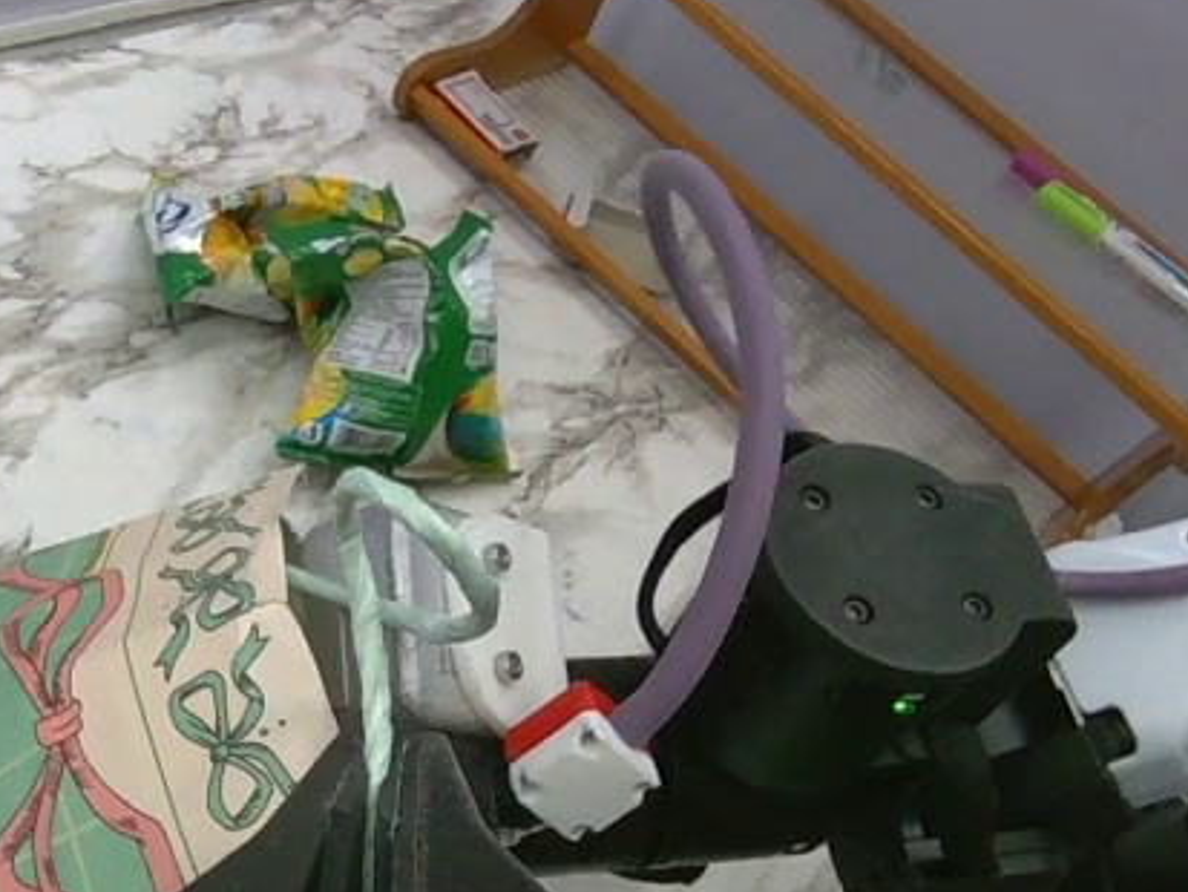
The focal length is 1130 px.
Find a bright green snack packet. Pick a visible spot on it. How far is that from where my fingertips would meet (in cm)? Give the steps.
Where the fingertips would meet: at (384, 757), depth ≈ 14.9 cm
Bright green snack packet: at (401, 326), depth ≈ 52.5 cm
Forward = object depth − fingertip depth = 52.5 − 14.9 = 37.6 cm
Right of the fingertips ≈ -1.0 cm
Down from the fingertips ≈ -15.3 cm
Straight-line distance = √(forward² + right² + down²) = √(37.6² + (-1.0)² + (-15.3)²) = 40.6 cm
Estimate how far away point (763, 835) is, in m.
0.28
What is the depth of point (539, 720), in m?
0.20
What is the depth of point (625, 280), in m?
0.68
